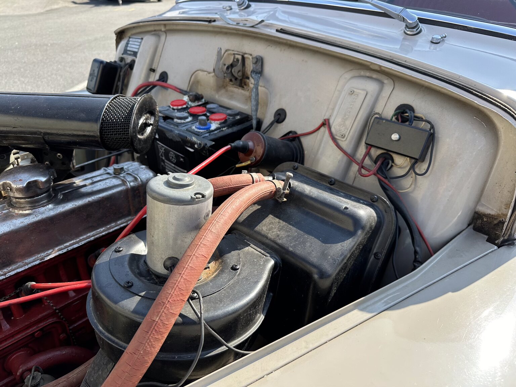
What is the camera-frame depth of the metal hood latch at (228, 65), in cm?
81.5
